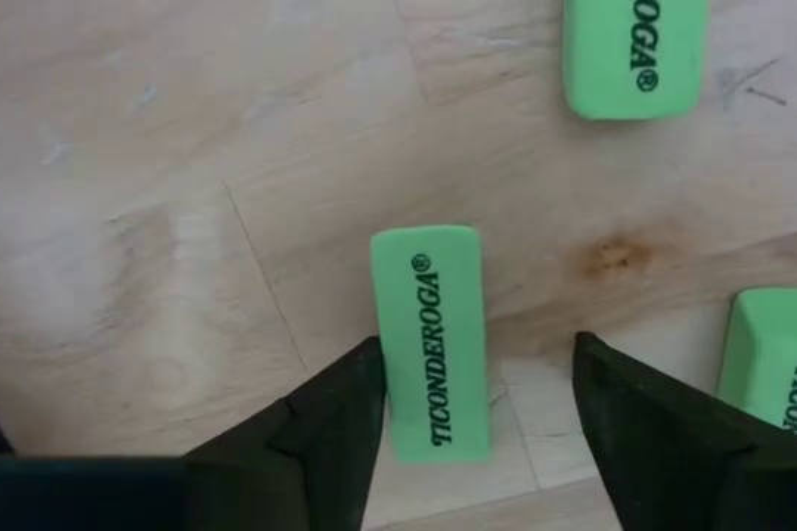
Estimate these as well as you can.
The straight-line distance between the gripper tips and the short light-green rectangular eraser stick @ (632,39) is 6.9 centimeters.
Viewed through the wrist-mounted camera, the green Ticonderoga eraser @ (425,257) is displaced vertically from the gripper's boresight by 2.7 centimeters up.
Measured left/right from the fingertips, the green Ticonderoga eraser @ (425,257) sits 1.1 centimeters to the left.
